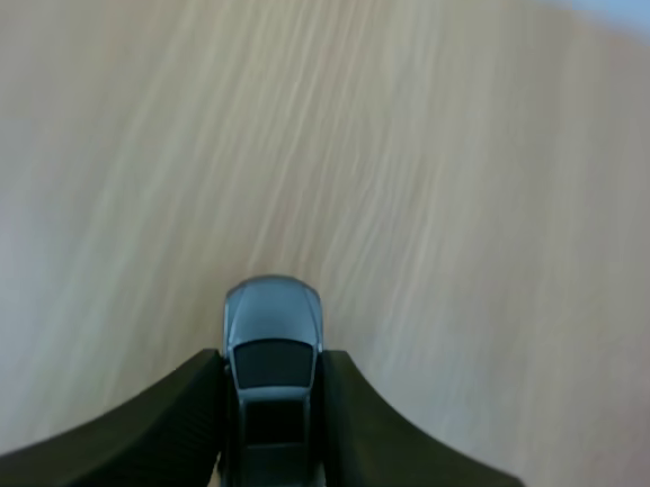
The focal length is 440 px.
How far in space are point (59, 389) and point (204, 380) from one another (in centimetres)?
6.4

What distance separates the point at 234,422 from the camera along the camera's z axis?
0.103 m

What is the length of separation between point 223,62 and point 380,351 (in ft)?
0.395

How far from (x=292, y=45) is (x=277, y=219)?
7.1 centimetres

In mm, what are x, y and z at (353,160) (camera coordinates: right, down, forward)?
(11, -31, 164)

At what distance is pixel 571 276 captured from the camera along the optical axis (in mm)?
171

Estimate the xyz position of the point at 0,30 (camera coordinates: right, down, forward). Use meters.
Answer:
(-0.112, -0.074, 0.150)

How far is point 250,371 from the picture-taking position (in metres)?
0.102

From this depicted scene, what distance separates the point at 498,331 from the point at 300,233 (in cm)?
8.2

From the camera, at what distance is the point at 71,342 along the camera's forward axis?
13.4 centimetres

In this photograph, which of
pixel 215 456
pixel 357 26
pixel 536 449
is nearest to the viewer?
pixel 215 456

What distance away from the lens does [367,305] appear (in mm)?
154

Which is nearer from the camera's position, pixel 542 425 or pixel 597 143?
pixel 542 425

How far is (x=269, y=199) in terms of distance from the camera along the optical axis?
0.509 feet

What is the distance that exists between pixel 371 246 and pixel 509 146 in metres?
0.074

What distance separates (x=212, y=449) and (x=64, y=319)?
0.222 feet

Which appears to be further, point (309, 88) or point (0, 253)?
point (309, 88)

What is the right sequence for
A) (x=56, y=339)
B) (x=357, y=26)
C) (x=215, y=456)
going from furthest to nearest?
1. (x=357, y=26)
2. (x=56, y=339)
3. (x=215, y=456)

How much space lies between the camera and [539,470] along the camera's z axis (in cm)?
15.3

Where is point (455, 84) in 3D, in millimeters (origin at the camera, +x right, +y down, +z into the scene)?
(54, -65, 180)

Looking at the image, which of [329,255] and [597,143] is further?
[597,143]

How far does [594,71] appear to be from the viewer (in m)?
0.195

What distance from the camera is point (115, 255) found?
14.2 centimetres
